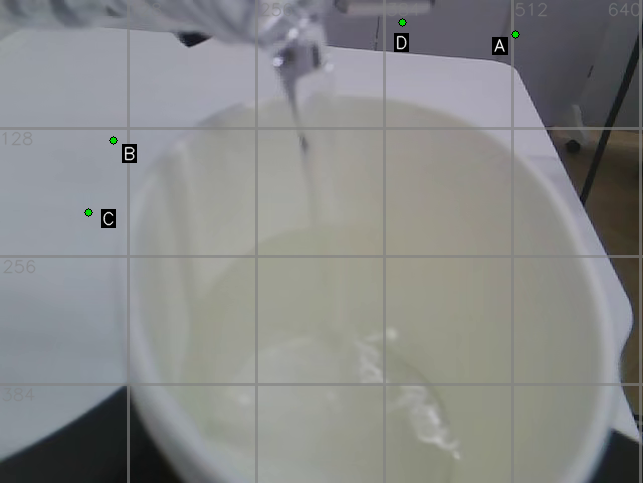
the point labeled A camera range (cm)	148.9
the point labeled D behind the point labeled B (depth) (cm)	111.0
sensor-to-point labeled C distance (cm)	31.9
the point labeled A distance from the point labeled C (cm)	148.8
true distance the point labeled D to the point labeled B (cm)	130.1
